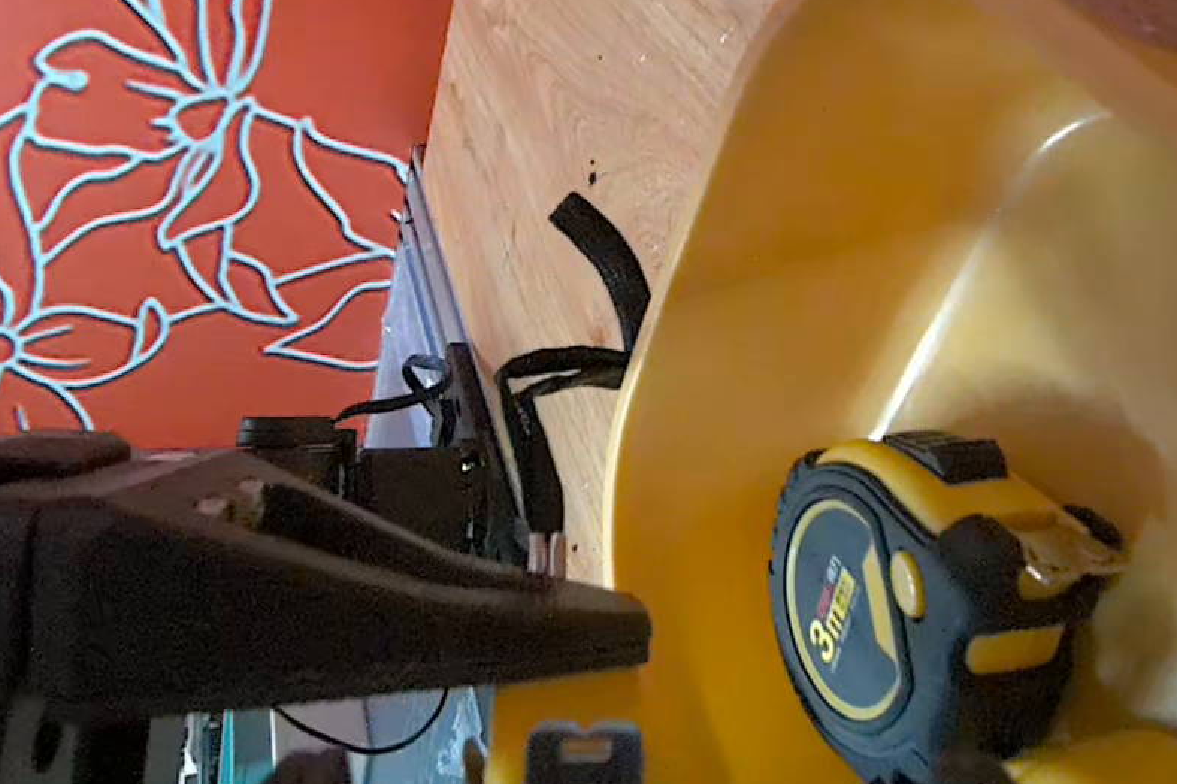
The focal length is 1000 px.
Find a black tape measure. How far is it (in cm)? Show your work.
Location: (932, 575)
Endpoints: (851, 762), (988, 441)
Size in the image = sqrt((988 - 851)**2 + (762 - 441)**2) = 349 px
Physical size ~ 6.4 cm
Distance = focal length * physical size / size in the image = 1000 * 6.4 / 349 = 18.3 cm
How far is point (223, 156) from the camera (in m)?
0.735
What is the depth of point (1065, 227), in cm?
20.0
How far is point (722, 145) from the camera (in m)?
0.192
